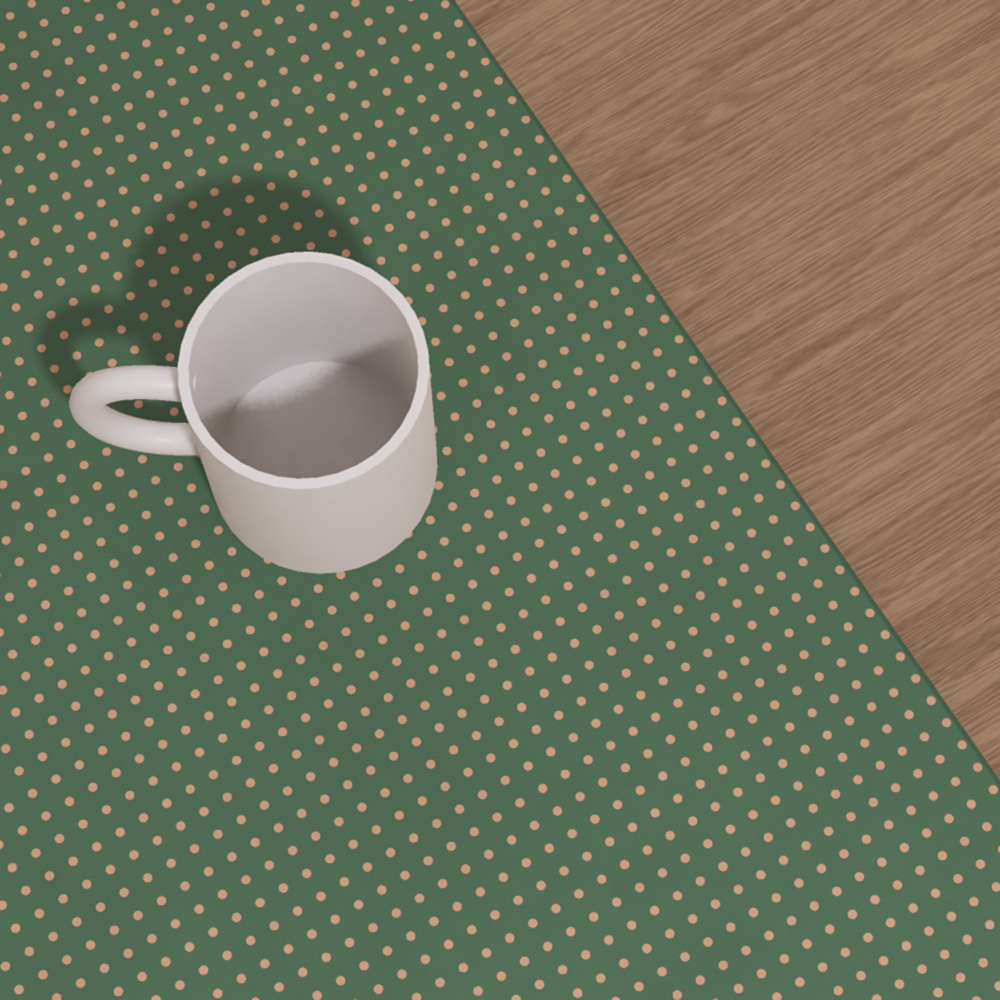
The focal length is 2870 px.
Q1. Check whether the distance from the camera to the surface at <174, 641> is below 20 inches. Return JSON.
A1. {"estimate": false}

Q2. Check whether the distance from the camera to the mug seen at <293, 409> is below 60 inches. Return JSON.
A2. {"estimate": true}

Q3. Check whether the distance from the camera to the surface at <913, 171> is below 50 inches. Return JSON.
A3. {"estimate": false}

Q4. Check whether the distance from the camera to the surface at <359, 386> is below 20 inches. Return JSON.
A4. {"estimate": false}

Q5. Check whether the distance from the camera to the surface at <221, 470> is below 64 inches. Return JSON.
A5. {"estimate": true}

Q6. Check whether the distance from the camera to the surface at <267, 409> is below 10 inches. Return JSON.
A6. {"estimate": false}

